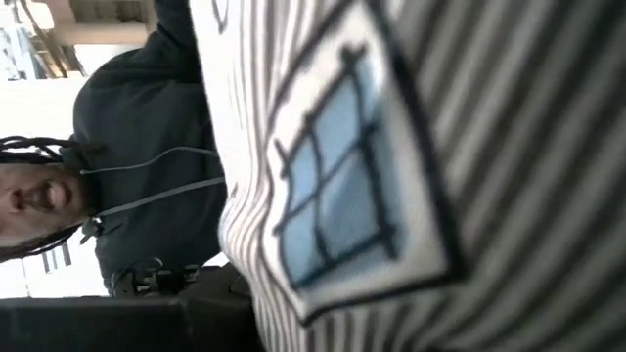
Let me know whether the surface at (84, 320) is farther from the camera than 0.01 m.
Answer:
Yes.
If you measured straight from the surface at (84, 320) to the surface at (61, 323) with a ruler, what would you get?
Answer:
Approx. 0.003 m.
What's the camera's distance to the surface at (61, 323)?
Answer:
Approx. 0.035 m.
